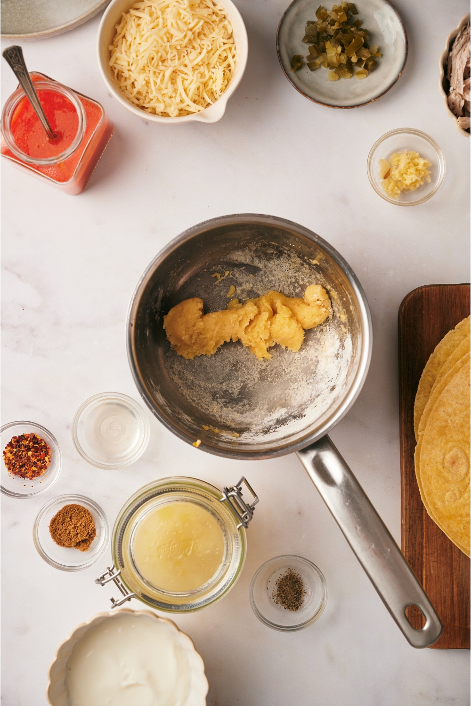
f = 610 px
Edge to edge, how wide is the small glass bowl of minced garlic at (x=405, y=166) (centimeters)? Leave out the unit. 6
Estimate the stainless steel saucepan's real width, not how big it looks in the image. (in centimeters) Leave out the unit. 16
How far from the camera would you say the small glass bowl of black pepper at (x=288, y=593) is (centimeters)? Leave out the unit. 45
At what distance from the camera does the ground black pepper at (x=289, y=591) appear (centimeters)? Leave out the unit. 45
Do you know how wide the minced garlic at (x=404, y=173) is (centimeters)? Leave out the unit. 4
